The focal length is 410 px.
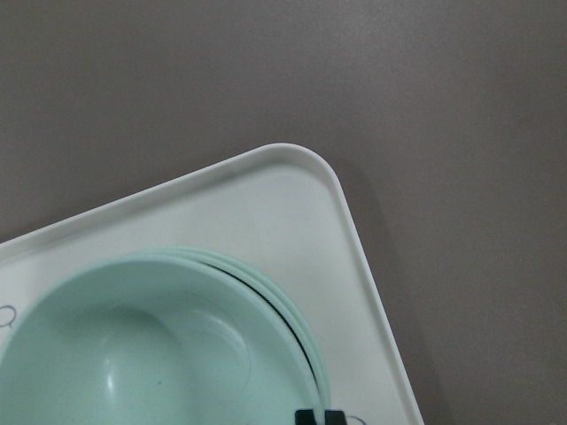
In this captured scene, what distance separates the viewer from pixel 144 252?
0.808ft

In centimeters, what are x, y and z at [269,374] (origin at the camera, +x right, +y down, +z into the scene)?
(-0.7, 8.2, 20.5)

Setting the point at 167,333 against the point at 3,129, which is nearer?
the point at 167,333

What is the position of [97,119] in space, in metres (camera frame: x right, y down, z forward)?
(-0.116, -0.057, 0.254)

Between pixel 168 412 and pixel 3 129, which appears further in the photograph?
pixel 3 129

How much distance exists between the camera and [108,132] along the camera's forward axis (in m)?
0.253

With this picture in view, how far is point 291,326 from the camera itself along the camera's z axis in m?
0.214

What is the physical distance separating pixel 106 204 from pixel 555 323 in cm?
25.8

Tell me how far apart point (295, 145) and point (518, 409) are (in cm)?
18.6

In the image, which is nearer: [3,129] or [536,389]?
[536,389]

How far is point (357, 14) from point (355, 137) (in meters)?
0.071

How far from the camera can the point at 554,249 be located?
21.7cm

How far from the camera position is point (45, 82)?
259 millimetres

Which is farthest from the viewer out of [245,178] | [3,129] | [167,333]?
[3,129]

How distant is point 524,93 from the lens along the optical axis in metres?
0.221

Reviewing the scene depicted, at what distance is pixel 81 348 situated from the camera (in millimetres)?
201

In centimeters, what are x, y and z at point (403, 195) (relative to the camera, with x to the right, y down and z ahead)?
(6.6, -0.9, 22.8)

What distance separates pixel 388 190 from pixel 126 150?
159mm

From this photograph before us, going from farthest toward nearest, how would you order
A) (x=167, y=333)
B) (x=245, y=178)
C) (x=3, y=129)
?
(x=3, y=129) > (x=245, y=178) > (x=167, y=333)

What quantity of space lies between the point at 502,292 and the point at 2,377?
0.803ft

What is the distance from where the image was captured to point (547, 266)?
0.714 ft

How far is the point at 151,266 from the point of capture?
0.630 ft

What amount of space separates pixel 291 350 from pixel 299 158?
0.335ft
